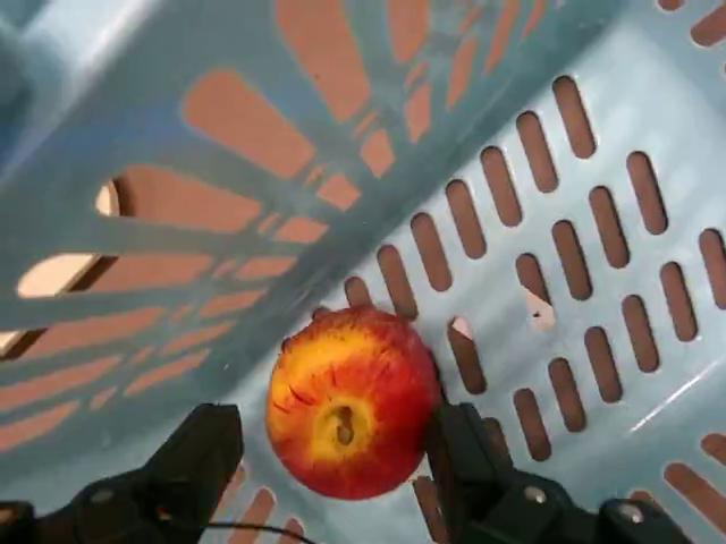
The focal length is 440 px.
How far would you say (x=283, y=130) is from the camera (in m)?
0.21

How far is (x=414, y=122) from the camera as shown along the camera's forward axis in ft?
0.51

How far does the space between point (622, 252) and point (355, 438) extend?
148 millimetres

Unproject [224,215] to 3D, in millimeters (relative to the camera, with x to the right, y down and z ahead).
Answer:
(-70, -30, 214)

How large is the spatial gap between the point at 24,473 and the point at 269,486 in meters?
0.11

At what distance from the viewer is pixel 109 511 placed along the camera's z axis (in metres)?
0.09

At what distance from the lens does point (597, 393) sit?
0.20m

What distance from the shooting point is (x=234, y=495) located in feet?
0.61

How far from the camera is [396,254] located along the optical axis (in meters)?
0.21

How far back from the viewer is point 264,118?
0.685 ft

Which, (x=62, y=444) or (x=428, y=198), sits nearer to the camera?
(x=62, y=444)

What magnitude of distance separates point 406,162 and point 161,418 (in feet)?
0.48

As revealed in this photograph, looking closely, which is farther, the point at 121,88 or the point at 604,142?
the point at 604,142

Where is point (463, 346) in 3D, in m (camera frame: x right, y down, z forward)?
(0.046, 0.033, 0.209)

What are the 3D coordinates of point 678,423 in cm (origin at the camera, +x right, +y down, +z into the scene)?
(13.9, 6.6, 19.4)

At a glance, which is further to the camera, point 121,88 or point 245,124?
point 245,124

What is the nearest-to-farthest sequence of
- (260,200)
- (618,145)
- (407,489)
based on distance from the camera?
1. (260,200)
2. (618,145)
3. (407,489)

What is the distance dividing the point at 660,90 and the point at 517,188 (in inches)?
2.85

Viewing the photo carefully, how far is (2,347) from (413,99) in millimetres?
239

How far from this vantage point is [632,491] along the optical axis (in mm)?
187

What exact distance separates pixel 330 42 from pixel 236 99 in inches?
2.04

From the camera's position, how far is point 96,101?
51 millimetres

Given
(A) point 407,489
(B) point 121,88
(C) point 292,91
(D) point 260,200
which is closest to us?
(B) point 121,88
